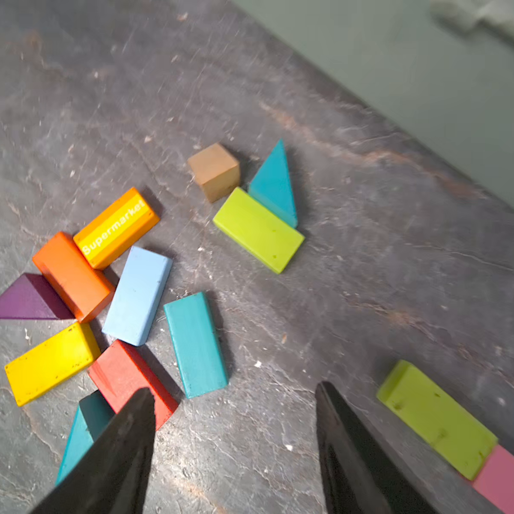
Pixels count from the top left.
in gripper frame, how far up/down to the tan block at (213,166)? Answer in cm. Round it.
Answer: Up: 5 centimeters
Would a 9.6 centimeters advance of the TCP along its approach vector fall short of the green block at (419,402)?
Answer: No
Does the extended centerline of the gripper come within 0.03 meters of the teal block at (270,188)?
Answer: No
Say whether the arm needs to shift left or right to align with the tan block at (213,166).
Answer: Left
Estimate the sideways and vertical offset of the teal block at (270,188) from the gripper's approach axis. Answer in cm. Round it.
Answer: Right: 2 centimeters, up: 4 centimeters
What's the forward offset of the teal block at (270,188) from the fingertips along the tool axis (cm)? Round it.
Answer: 13 centimeters
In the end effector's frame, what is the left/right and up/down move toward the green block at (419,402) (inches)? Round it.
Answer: Right: 5 inches, down: 3 inches
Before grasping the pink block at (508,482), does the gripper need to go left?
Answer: No
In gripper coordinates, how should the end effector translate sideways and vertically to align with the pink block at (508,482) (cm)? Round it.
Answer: Right: 16 centimeters, down: 10 centimeters
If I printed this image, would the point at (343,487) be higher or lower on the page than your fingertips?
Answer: Lower
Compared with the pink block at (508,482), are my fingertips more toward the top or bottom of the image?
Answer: Top
